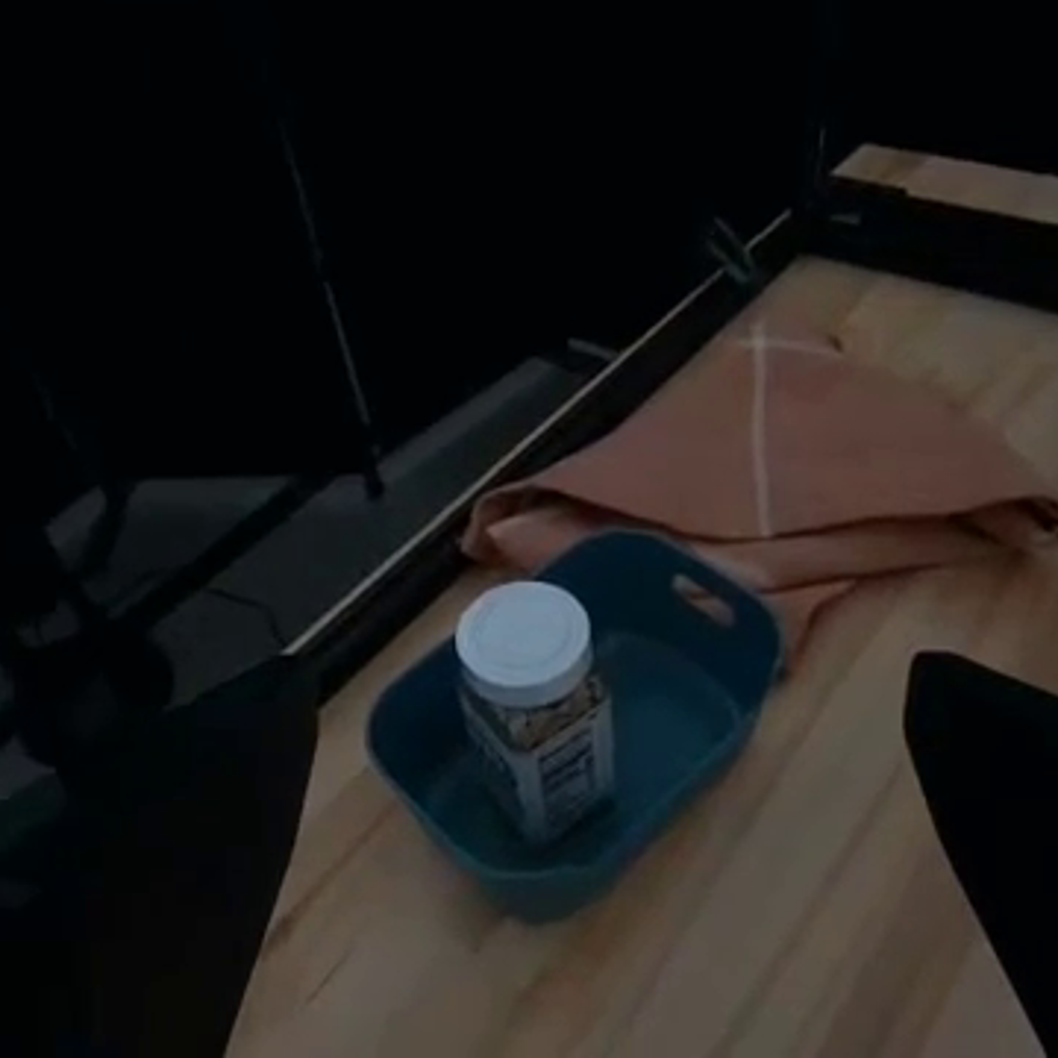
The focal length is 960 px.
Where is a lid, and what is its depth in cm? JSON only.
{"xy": [521, 633], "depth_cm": 31.5}
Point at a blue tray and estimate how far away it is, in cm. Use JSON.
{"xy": [686, 662], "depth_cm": 42.3}
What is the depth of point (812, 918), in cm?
34.7
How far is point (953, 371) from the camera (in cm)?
57.1
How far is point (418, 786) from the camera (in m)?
0.38
